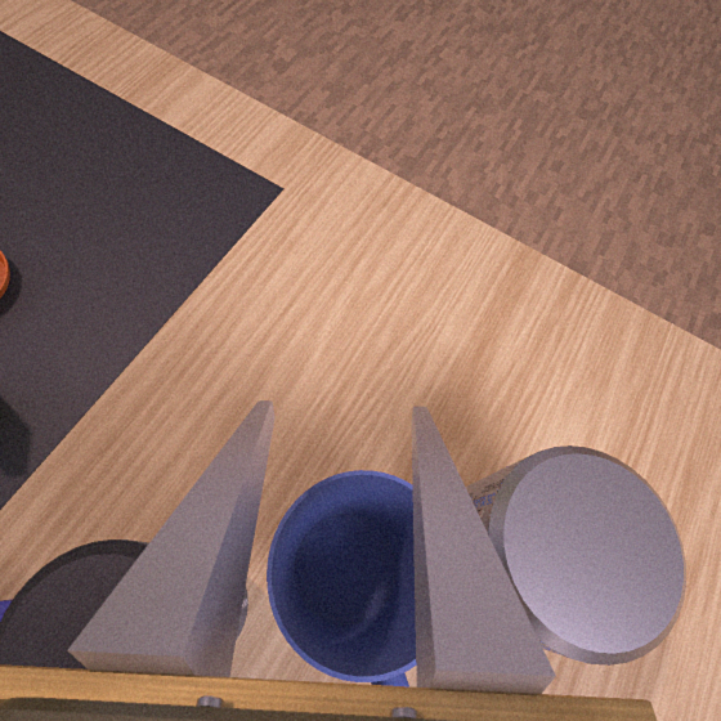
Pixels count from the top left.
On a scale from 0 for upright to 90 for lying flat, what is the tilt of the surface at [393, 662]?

~4 deg

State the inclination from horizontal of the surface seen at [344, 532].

~0 deg

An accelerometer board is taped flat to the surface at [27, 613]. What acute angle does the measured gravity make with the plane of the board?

~90 deg

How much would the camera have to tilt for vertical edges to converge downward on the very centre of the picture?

~23 deg

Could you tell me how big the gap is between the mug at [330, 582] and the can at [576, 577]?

~0.008 m

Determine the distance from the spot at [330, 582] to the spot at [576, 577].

~0.134 m

